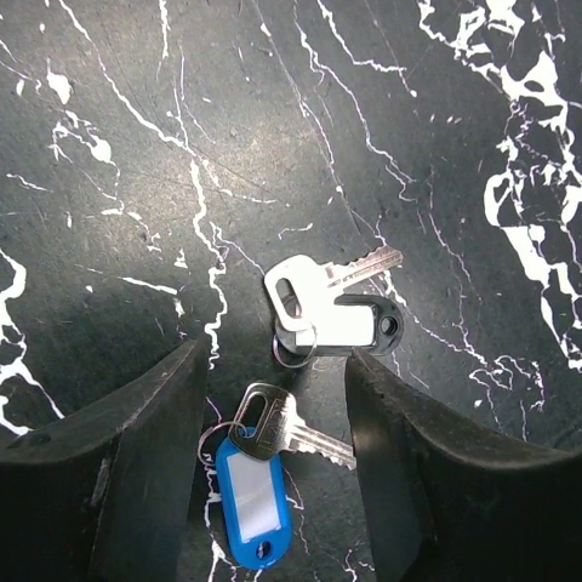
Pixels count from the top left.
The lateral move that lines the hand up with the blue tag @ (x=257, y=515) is 0.5 cm to the left.
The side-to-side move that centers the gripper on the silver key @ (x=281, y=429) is 0.3 cm to the right.
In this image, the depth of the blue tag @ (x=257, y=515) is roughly 16.0 cm.
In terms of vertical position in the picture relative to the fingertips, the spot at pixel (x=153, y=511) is further down.
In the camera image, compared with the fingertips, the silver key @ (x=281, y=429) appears lower.
